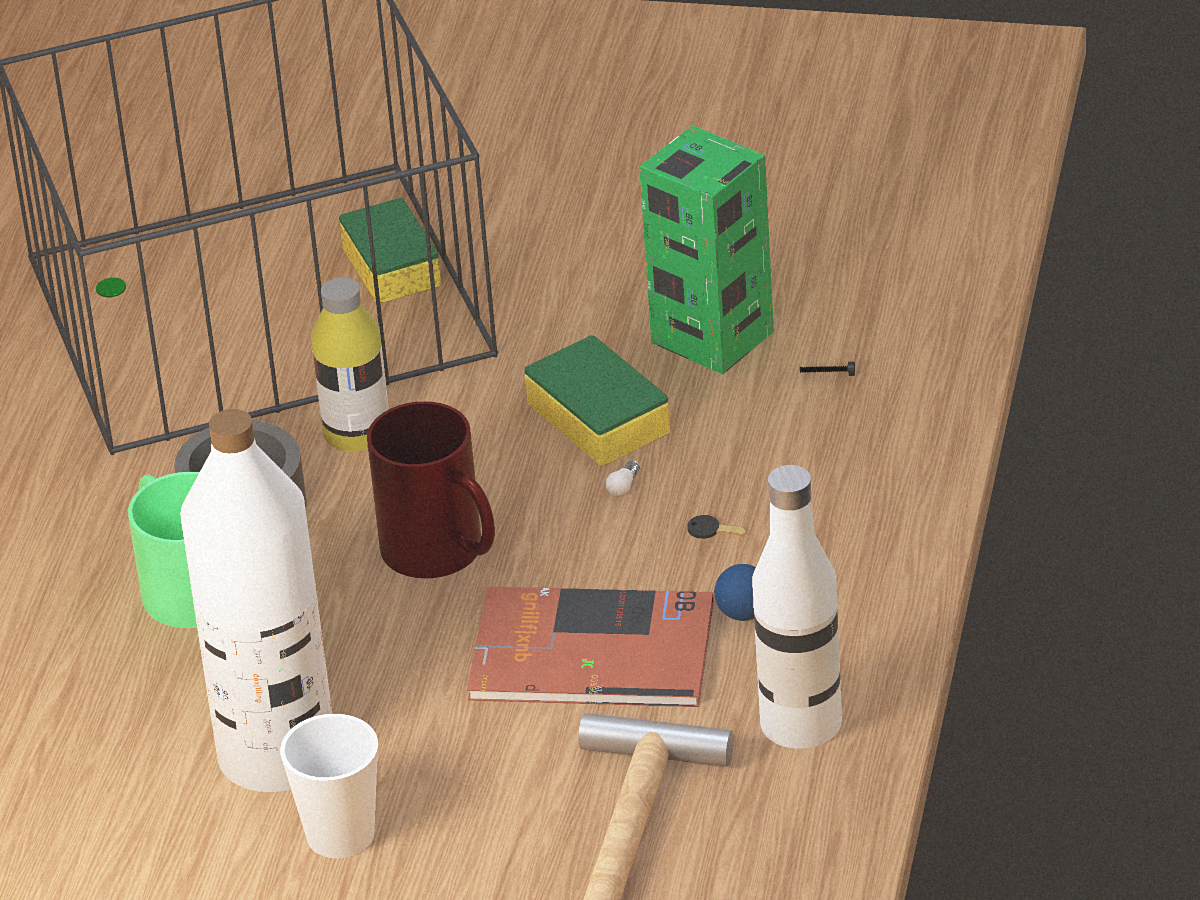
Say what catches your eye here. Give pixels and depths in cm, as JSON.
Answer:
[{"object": "box", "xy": [707, 248], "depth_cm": 380.1}, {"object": "sponge", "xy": [597, 400], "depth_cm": 379.9}]

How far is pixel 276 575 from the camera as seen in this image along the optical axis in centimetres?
340.5

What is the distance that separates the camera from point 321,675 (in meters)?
3.50

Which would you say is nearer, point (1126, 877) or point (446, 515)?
point (446, 515)

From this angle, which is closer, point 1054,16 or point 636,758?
point 636,758

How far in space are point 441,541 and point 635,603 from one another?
0.16 meters

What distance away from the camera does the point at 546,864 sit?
3.45 metres

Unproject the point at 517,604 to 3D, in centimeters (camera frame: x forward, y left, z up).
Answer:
(365.6, 6.2, -11.7)

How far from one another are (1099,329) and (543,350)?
1360 mm

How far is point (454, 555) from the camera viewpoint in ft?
12.12

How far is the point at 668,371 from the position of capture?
12.740 ft

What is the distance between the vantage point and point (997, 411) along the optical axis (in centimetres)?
381.8

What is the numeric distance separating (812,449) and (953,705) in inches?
37.60

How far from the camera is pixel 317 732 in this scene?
11.362 feet

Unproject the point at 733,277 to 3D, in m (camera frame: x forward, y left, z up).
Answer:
(3.832, -0.106, 0.137)

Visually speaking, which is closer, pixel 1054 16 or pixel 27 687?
pixel 27 687

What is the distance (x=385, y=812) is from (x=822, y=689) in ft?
1.08

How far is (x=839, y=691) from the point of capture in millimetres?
3524
